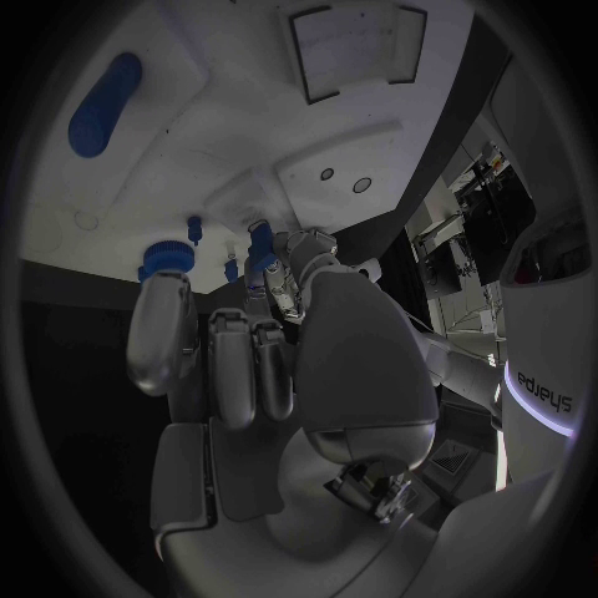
d(the surface at <209, 219>, the surface at <223, 120>)	0.090 metres
farther from camera (the surface at <396, 287> vs the surface at <411, 194>)	the surface at <396, 287>
more remote of the surface at <244, 171> and the surface at <209, 219>	the surface at <209, 219>
camera range to the surface at <223, 120>	0.073 metres
the surface at <393, 135>/the surface at <262, 216> farther from lens	the surface at <262, 216>
